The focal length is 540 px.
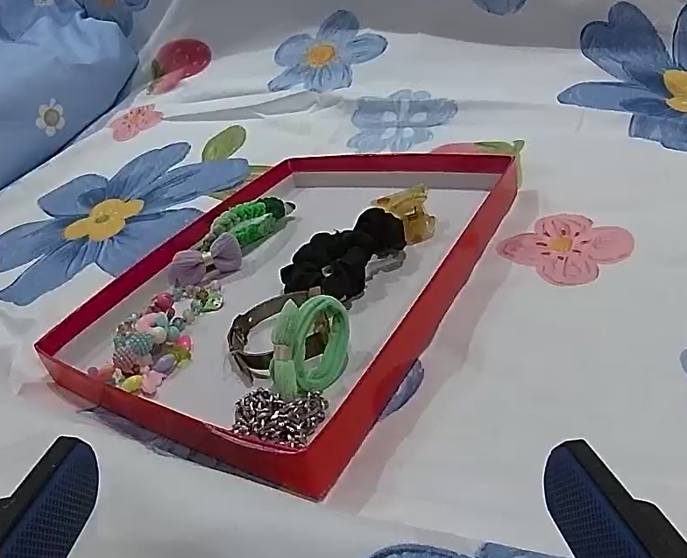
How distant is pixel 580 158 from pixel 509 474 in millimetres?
292

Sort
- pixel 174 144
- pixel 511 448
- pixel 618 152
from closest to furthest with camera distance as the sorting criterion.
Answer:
1. pixel 511 448
2. pixel 618 152
3. pixel 174 144

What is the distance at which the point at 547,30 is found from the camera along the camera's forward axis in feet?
1.700

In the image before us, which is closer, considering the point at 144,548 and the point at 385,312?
the point at 144,548

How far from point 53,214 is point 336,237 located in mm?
359

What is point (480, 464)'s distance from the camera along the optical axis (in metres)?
0.195

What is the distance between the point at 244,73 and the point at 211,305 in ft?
1.407

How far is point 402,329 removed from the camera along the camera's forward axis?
0.780ft

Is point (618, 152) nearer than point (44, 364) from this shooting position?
No

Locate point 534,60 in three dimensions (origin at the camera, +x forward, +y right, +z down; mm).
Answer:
(527, 209, -236)

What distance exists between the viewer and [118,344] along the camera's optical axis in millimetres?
317

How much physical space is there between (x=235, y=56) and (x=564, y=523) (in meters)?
0.716

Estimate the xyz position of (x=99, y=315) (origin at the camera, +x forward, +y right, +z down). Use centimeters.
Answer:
(33.5, -16.3, 2.4)

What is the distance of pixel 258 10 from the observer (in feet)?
2.119

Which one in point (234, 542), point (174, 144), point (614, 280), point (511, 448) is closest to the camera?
point (234, 542)

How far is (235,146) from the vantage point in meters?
0.560

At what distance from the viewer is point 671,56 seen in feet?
1.546

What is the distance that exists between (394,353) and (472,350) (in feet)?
0.151

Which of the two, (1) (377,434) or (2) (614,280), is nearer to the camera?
(1) (377,434)

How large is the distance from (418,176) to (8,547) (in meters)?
0.397

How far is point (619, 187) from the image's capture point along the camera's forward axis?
0.350 metres

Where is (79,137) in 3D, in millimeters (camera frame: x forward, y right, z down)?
(692, -378, -206)

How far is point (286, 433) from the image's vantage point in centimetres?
22.6
